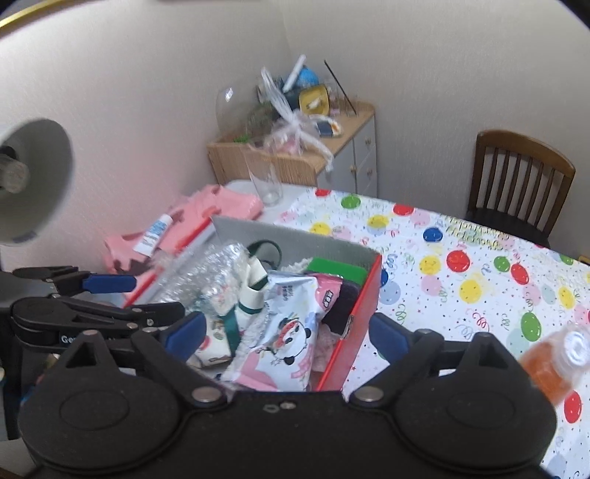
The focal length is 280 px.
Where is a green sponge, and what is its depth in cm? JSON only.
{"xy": [353, 273], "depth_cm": 28.3}
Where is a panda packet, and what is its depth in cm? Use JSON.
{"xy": [273, 358], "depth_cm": 24.0}
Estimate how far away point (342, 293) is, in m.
0.276
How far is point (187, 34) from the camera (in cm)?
54.3
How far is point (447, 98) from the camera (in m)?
0.772
